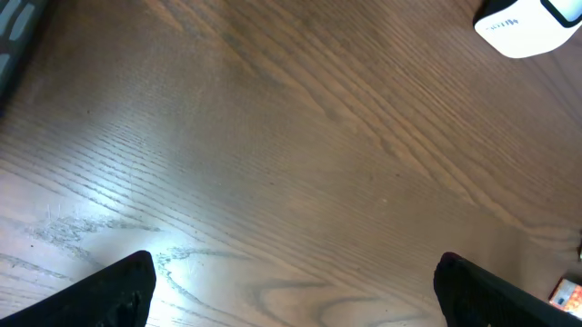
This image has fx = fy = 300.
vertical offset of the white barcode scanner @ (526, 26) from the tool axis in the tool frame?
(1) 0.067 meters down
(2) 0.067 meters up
2

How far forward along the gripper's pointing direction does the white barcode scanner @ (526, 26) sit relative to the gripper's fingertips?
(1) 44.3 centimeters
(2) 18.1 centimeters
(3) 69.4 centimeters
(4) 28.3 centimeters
4

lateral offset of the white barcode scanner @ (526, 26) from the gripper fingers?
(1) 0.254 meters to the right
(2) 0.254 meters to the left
1

